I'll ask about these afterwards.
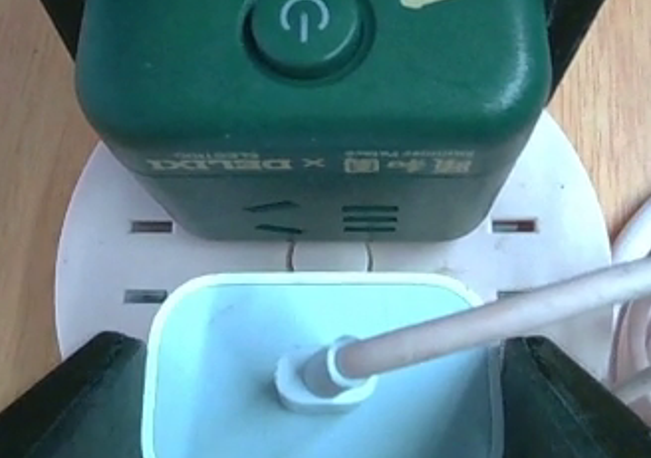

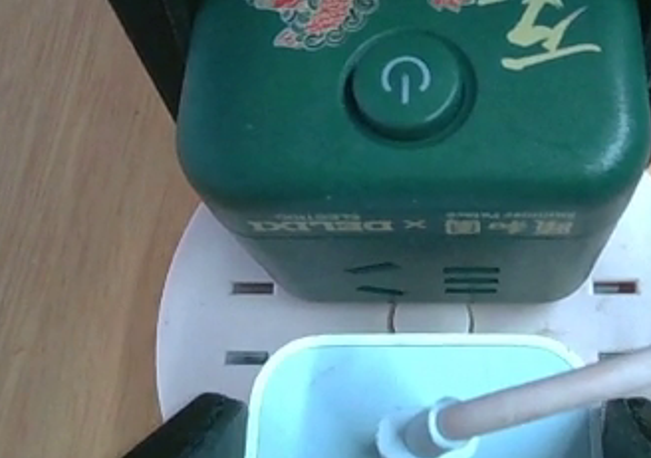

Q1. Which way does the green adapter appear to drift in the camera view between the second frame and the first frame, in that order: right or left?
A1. Left

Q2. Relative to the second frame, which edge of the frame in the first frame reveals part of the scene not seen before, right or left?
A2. Right

